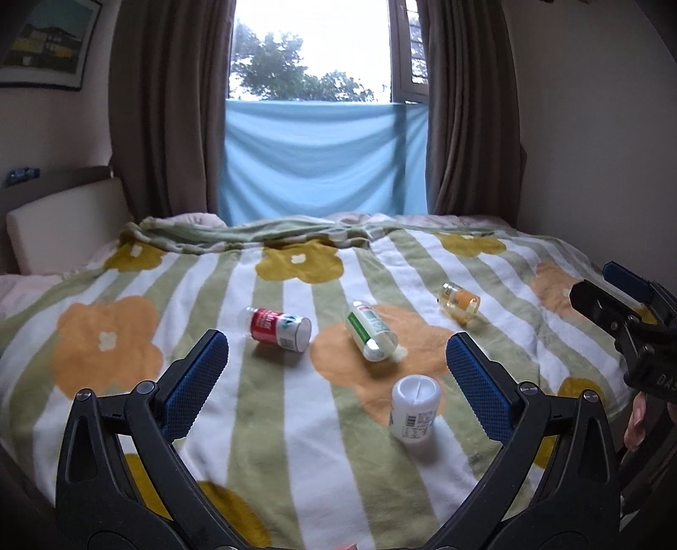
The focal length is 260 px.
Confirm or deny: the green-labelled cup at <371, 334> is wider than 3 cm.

yes

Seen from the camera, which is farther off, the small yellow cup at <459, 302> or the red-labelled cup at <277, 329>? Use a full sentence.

Of the small yellow cup at <459, 302> and the red-labelled cup at <277, 329>, the one farther from the camera is the small yellow cup.

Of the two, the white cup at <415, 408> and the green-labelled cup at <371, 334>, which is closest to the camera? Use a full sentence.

Of the white cup at <415, 408> and the green-labelled cup at <371, 334>, the camera is closer to the white cup.

